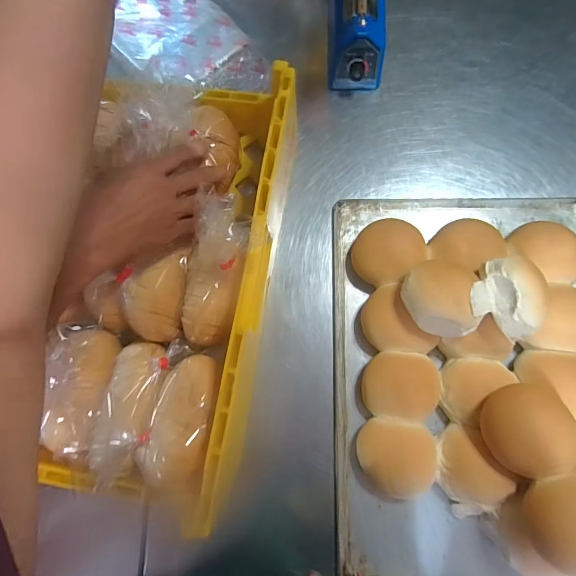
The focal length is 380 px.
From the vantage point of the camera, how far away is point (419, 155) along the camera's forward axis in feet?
1.72

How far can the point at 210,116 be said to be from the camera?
1.484 feet

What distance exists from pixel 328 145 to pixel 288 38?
231 mm

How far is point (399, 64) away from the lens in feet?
1.83

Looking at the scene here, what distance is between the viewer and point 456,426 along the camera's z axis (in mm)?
423

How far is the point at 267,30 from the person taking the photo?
618mm

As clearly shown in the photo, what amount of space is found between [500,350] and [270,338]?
266 mm

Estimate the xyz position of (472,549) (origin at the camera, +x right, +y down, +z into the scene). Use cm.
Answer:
(20.2, 28.7, 41.9)

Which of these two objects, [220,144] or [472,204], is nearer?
[220,144]

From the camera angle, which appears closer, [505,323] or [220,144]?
[505,323]

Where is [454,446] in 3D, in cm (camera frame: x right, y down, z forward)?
(17.8, 17.0, 40.8)

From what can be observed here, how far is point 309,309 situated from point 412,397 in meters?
0.16

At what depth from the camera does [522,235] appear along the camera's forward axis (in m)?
0.47

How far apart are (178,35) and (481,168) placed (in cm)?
46.7

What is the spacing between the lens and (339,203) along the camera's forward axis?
51.6cm

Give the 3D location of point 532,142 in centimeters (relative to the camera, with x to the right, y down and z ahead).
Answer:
(33.3, -19.9, 52.2)

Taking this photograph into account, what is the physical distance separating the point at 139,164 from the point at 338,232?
25.5 cm

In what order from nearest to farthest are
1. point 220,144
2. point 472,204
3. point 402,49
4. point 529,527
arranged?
point 529,527
point 220,144
point 472,204
point 402,49

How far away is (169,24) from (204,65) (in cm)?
9.4

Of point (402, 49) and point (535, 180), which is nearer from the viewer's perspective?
point (535, 180)

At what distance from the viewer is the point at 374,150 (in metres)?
0.53

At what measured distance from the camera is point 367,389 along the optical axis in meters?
0.43

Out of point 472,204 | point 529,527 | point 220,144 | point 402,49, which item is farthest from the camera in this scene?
point 402,49
